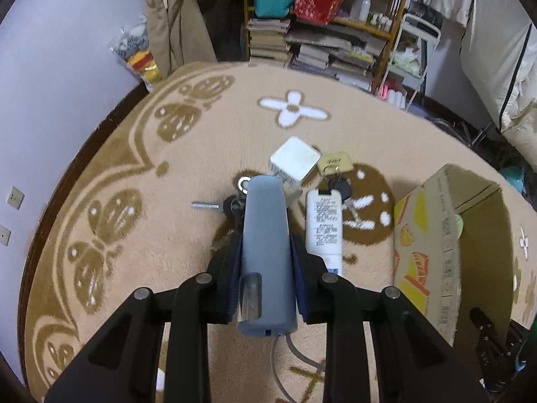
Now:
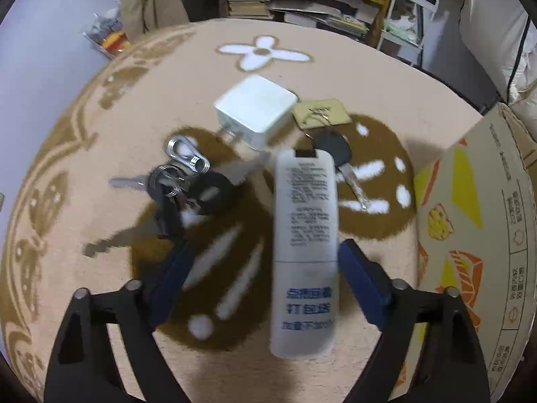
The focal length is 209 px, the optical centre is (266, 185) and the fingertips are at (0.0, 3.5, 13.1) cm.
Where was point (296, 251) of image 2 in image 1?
[318, 249]
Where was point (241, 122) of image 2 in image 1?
[287, 172]
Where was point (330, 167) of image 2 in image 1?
[339, 200]
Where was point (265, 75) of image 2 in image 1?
[298, 133]
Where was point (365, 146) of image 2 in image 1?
[361, 186]
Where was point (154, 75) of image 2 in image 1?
[208, 118]
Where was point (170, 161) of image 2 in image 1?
[240, 194]
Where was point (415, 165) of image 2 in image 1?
[396, 197]
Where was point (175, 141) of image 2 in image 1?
[242, 180]
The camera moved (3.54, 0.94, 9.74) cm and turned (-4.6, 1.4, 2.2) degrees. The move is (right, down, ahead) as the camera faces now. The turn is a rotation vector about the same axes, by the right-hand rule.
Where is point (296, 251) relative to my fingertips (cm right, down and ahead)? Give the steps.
Match in image 1: (318, 249)
Lens distortion: too large to triangulate
Depth ≈ 11.7 cm
Right of the camera ≈ 1.8 cm
Down from the camera ≈ 3.9 cm
From the fingertips = (right, down, depth) - fingertips = (1.8, 3.9, 11.7) - (0.0, 3.5, 13.1) = (1.8, 0.4, -1.4) cm
Between the fingers? yes
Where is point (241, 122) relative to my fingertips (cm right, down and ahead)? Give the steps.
Match in image 1: (287, 172)
Lens distortion: small
Corrected for the turn = (287, 172) rotated by (4.6, -1.4, -2.2) degrees = (281, 154)
Disparity in x = 281 - 241 = 40 px
Pixels from centre = 281 - 266 = 15 px
Depth = (focal length · move right - pixels from centre · move ahead) / disparity = (209 · 3.54 - 15 · 9.74) / 40 = (739.86 - 146.1) / 40 = 593.76 / 40 = 14.8 cm
Right of the camera = (x - centre x) · depth / focal length = (241 - 266) · 14.8 / 209 = -1.8 cm
Down from the camera = (y - centre y) · depth / focal length = (122 - 185) · 14.8 / 209 = -4.5 cm
From the fingertips = (right, down, depth) - fingertips = (-1.8, -4.5, 14.8) - (0.0, 3.5, 13.1) = (-1.8, -8.0, 1.7) cm
Between the fingers? no
